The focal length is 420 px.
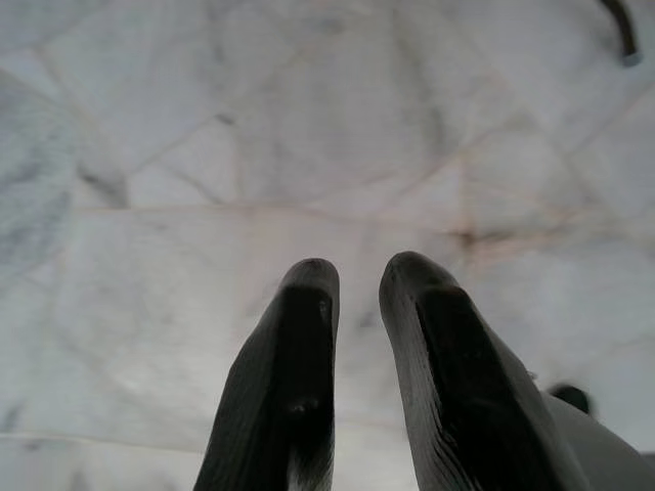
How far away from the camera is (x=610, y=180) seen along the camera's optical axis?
75.1cm

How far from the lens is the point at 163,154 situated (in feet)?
2.508

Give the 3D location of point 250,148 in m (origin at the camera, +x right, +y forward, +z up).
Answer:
(-0.147, 0.757, 0.176)

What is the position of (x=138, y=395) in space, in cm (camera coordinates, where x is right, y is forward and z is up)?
(-31.4, 67.7, -24.6)

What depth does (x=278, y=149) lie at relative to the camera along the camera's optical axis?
756mm

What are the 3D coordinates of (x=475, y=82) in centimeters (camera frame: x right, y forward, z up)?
(27.5, 78.8, 31.0)

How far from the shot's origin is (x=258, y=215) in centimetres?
72.0

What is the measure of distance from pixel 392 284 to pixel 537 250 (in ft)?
2.238

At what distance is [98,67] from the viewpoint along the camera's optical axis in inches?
31.49

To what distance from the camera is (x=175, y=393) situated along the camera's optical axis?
0.670 meters

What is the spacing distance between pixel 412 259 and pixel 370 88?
2.459 ft

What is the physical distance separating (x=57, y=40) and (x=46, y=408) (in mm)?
690

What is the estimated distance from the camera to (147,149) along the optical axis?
768mm

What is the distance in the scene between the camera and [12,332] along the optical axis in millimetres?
727

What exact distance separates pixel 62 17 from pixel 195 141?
0.386 meters

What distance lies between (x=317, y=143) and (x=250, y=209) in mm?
172

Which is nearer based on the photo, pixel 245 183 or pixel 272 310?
pixel 272 310

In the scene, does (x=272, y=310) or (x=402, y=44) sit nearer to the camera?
(x=272, y=310)

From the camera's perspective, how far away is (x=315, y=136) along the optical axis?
76.1cm

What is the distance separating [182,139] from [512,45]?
0.660 meters
